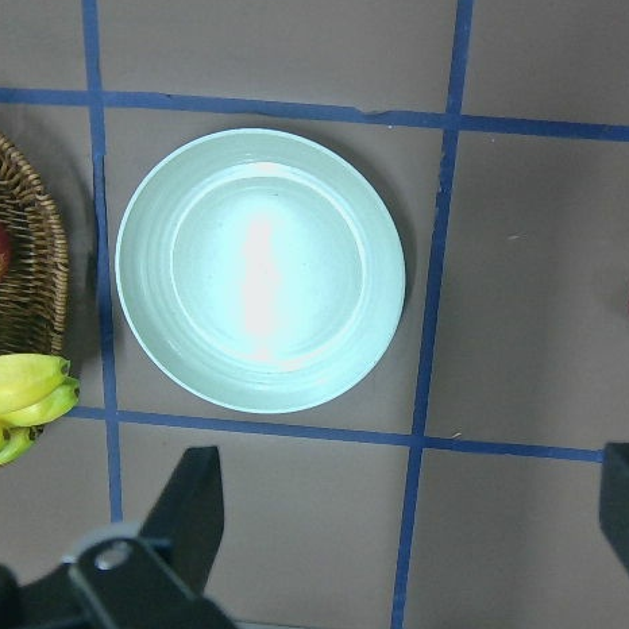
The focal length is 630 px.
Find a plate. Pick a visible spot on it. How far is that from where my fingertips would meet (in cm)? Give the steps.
Where the fingertips would meet: pixel (409, 457), depth ≈ 15.9 cm
Plate: pixel (259, 262), depth ≈ 44.0 cm
Ahead = object depth - fingertip depth = 44.0 - 15.9 = 28.1 cm
Right of the fingertips ≈ -8.4 cm
Down from the fingertips ≈ -6.8 cm
Total distance = √(ahead² + right² + down²) = √(28.1² + (-8.4)² + (-6.8)²) = 30.1 cm
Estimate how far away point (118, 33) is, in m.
0.407
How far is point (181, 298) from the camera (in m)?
0.448
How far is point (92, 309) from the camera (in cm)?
46.4
